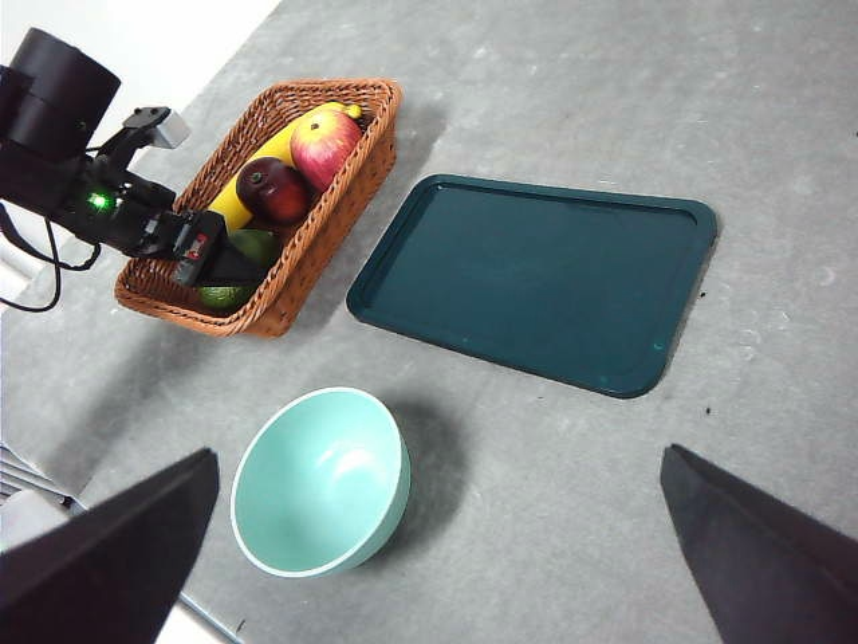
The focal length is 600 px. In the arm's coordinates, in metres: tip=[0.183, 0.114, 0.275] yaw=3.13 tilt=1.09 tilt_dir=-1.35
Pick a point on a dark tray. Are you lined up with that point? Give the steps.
Dark tray: at (565, 285)
Spot straight below the gripper: below the image
Error right in the image ≈ -0.004 m
Error up in the image ≈ 0.247 m
Image right, in the arm's axes = (cos(yaw), sin(yaw)) = (cos(3.13), sin(3.13)) = (-1.000, 0.012)
Image up, in the arm's axes = (-sin(yaw), cos(yaw)) = (-0.012, -1.000)
Move = error right × image right + error up × image up = -0.004 × (-1.000, 0.012) + 0.247 × (-0.012, -1.000) = (0.001, -0.247) m
New position = tip + move = (0.183, 0.114) + (0.001, -0.247) = (0.184, -0.133) m
Distance to move = √(0.001² + (-0.247)²) = 0.247 m
Lined up (within 0.02 m)? 0.247 ≥ 0.02, so no
